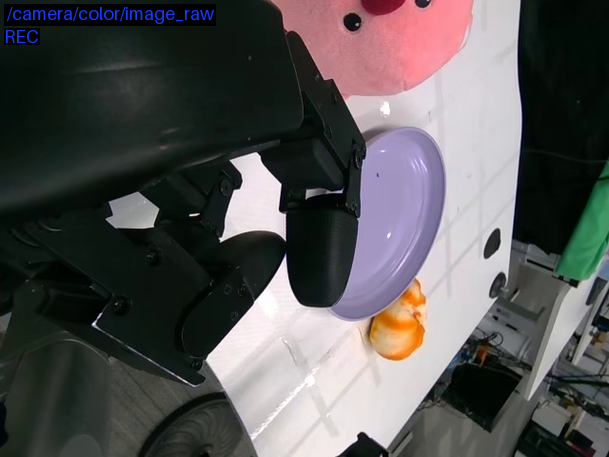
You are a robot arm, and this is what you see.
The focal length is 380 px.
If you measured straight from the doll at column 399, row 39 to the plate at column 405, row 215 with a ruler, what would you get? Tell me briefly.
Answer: ~24.4cm
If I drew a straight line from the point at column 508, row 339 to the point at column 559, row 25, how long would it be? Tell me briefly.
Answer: Just about 249.1cm.
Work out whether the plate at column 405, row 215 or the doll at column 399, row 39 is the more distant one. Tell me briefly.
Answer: The plate is further.
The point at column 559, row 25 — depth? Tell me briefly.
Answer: The camera is 69.1cm from the point at column 559, row 25.
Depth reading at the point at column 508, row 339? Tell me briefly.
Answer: Approximately 267.2cm.
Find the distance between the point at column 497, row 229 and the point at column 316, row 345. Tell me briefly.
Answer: I'd say 43.6cm.
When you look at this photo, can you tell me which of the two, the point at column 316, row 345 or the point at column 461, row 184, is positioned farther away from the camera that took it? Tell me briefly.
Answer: Probably the point at column 461, row 184.
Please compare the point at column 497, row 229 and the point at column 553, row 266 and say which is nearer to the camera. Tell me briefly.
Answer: The point at column 497, row 229 is closest.
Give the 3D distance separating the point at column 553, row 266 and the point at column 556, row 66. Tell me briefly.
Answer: 52.3cm
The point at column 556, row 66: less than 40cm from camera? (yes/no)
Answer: no
